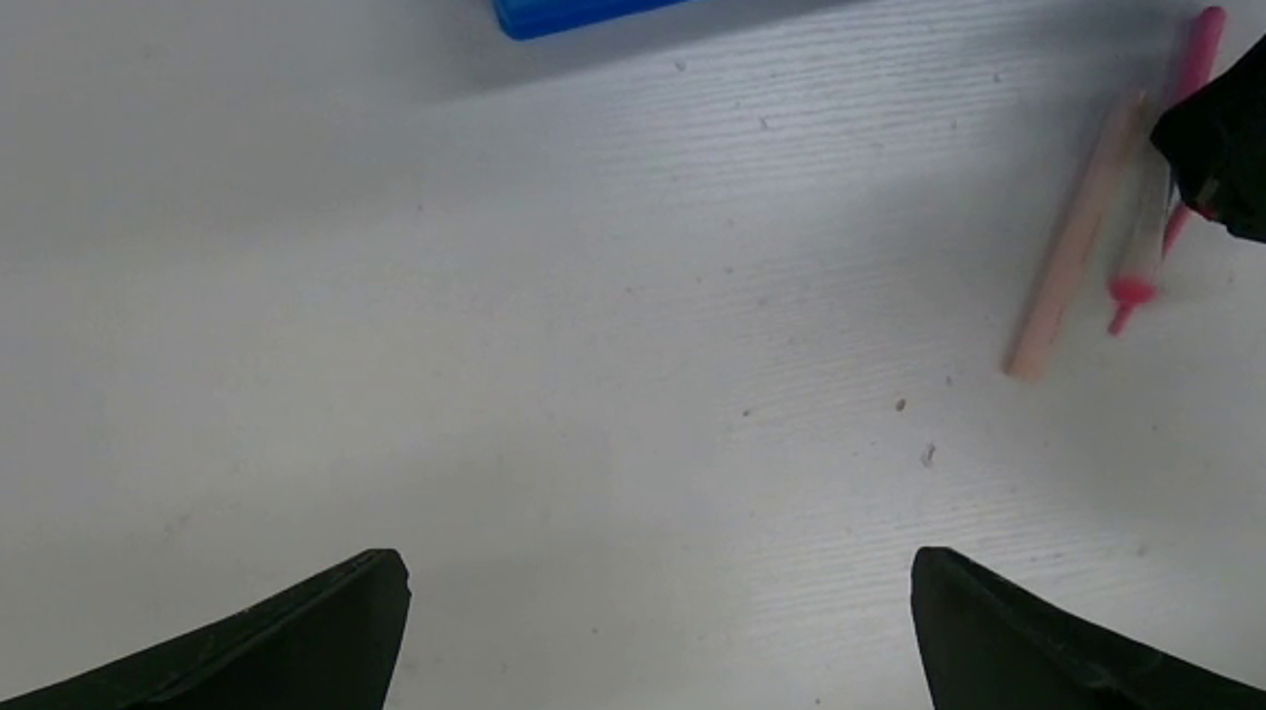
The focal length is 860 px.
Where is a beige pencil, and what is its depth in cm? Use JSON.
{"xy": [1127, 120], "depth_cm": 36.5}
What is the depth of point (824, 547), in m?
0.399
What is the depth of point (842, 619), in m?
0.408
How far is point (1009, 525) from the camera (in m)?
0.403
